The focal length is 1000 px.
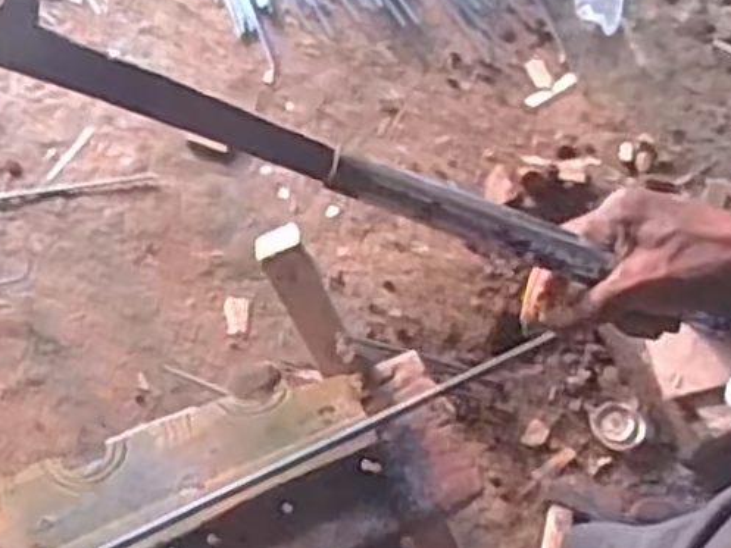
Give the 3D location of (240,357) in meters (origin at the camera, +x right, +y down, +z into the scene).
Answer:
(-0.194, 0.130, 1.553)

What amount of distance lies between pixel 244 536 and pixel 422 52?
52.00 inches

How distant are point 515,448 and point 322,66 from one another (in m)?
0.755

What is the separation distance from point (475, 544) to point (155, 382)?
0.542 m

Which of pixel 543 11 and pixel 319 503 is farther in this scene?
pixel 543 11

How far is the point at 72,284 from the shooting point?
158.3cm

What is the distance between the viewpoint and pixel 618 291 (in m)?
0.547

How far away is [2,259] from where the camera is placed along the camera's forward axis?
62.96 inches

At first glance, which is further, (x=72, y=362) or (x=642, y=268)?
(x=72, y=362)

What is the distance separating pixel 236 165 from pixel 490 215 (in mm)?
1164

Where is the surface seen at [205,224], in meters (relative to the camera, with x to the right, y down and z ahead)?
(-0.262, -0.081, 1.645)

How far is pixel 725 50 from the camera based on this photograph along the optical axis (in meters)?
1.880

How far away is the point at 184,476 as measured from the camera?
69.2cm

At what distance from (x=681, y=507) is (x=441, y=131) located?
0.740m

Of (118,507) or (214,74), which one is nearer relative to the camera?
(118,507)

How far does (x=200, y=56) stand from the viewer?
1.800 meters

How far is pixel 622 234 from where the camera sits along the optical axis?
22.06 inches

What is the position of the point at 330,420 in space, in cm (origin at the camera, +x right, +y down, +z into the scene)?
(-2.5, 10.5, 70.8)

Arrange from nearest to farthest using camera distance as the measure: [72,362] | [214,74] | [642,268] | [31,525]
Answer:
[642,268], [31,525], [72,362], [214,74]

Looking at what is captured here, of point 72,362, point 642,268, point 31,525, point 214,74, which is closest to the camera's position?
point 642,268

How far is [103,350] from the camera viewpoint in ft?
5.063

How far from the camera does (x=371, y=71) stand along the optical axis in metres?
1.812

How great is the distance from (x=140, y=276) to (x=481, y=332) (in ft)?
1.794
